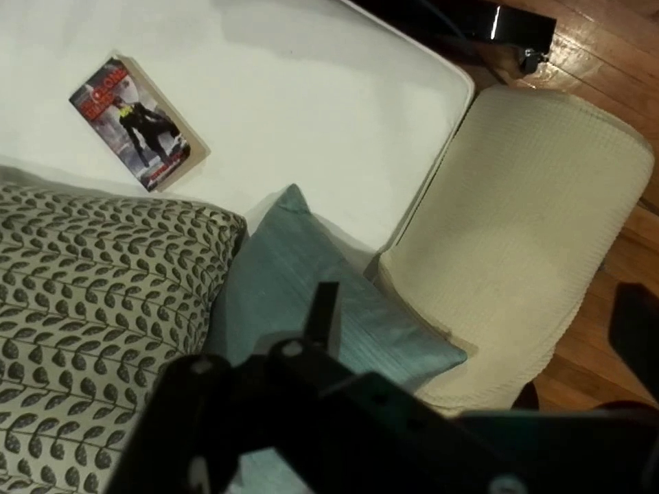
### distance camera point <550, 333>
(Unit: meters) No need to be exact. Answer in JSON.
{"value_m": 0.66}

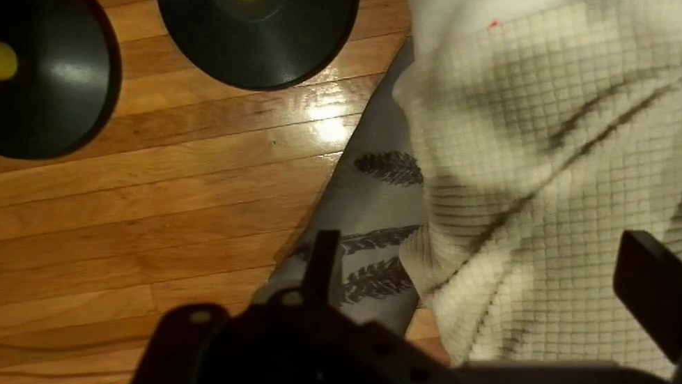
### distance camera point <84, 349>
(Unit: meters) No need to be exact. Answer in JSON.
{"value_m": 1.15}

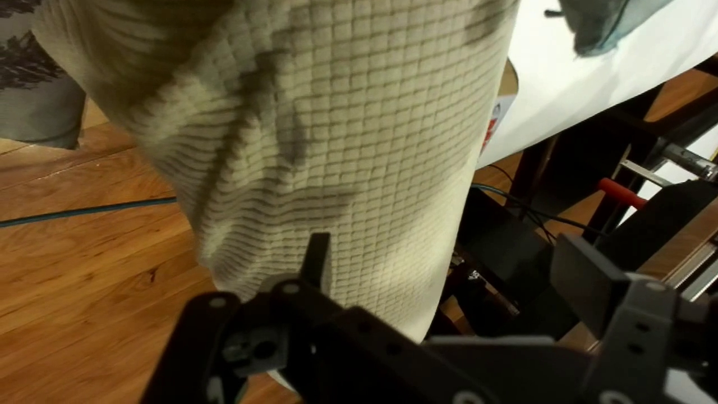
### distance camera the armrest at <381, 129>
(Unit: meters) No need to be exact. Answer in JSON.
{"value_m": 0.17}

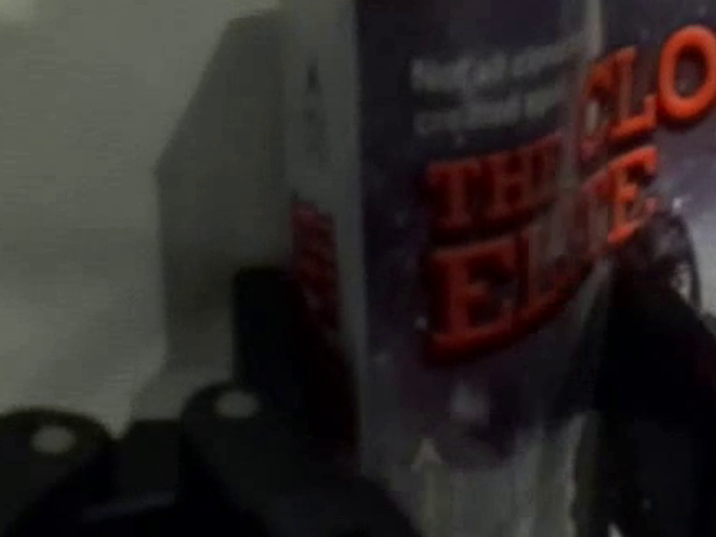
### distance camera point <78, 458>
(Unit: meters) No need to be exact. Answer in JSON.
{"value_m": 0.11}

